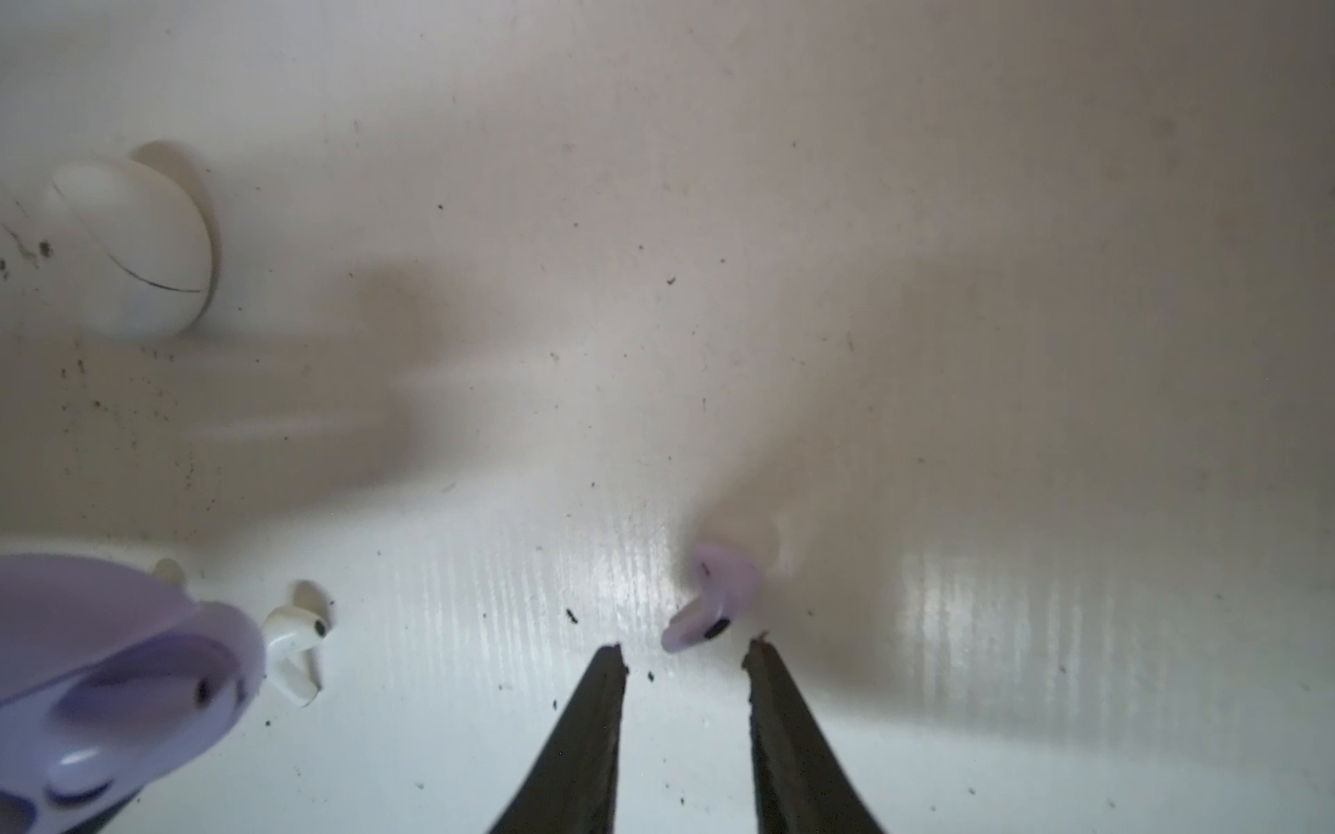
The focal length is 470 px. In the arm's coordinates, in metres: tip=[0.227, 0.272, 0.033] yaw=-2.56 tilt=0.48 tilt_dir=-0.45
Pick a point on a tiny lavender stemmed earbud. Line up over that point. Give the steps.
Tiny lavender stemmed earbud: pixel (710, 598)
Going straight down, the gripper lands at: (697, 624)
Gap right in the image ≈ 0.003 m
Gap up in the image ≈ 0.006 m
Image right, in the arm's axes = (cos(yaw), sin(yaw)) = (cos(-2.56), sin(-2.56)) = (-0.836, -0.549)
Image up, in the arm's axes = (-sin(yaw), cos(yaw)) = (0.549, -0.836)
Move = gap right × image right + gap up × image up = 0.003 × (-0.836, -0.549) + 0.006 × (0.549, -0.836) = (0.001, -0.007) m
Goal = tip + move = (0.227, 0.272) + (0.001, -0.007) = (0.228, 0.265) m
Distance to move = √(0.001² + (-0.007)²) = 0.007 m
Lined up before the move (within 0.02 m)? 0.007 < 0.02, so yes
